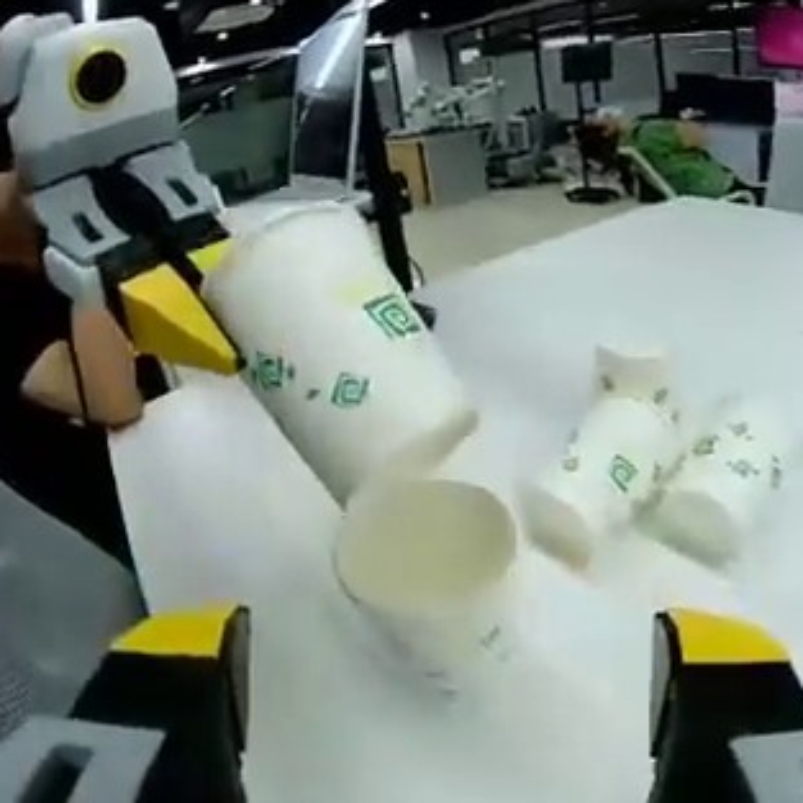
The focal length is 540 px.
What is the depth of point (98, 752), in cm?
4.7
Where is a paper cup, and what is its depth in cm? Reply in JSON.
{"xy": [350, 373], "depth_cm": 15.1}
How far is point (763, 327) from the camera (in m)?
0.521
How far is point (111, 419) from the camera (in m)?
0.506
